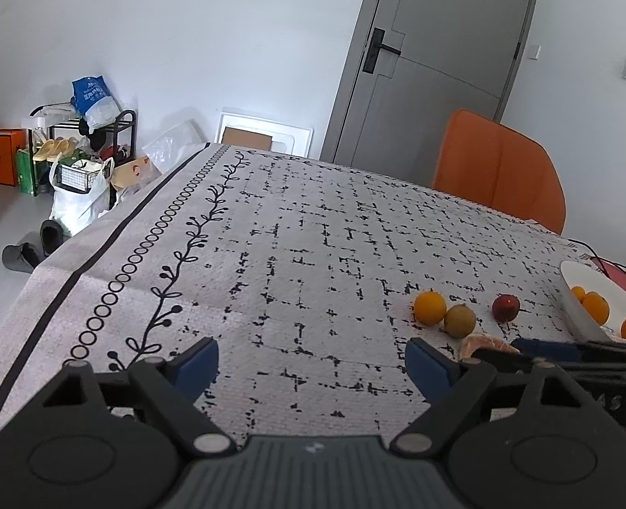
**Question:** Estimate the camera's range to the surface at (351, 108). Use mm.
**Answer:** 1584

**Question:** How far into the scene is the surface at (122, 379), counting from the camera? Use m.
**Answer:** 0.082

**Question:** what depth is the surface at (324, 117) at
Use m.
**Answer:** 1.618

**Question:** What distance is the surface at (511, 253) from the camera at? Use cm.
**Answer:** 39.6

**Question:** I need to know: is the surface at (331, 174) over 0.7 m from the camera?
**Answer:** No

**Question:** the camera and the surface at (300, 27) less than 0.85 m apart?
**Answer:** No

